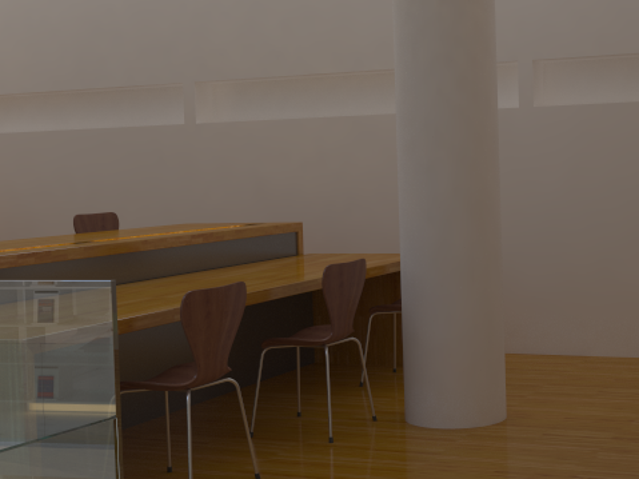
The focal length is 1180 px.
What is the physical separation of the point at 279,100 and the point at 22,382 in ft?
13.9

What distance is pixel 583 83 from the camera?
258 inches

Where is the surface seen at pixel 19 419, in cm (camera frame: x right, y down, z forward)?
(-84, 51, 344)

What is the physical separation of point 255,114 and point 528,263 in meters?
2.08

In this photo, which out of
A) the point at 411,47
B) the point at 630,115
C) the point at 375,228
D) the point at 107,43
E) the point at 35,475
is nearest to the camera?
the point at 35,475

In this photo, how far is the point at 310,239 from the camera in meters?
7.17

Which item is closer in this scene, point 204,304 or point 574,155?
point 204,304

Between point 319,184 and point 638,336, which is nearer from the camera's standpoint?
point 638,336

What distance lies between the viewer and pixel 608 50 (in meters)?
6.26

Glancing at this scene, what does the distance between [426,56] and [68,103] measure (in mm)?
4073

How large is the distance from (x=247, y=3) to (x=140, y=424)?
3083 mm

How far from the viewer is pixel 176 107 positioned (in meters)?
7.80

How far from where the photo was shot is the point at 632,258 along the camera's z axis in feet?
20.6

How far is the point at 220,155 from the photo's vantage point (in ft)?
24.3

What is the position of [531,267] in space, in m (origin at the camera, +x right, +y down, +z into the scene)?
(1.18, 0.16, 6.54)

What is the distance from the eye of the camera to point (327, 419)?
16.7ft

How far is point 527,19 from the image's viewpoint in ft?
21.2

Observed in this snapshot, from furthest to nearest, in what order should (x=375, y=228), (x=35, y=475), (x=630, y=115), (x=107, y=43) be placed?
(x=107, y=43) → (x=375, y=228) → (x=630, y=115) → (x=35, y=475)

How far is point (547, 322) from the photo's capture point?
21.4ft

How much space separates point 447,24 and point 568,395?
182cm

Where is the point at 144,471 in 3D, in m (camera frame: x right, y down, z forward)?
(-0.62, 0.83, 4.33)

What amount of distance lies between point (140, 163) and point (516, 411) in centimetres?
352

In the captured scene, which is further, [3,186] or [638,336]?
[3,186]
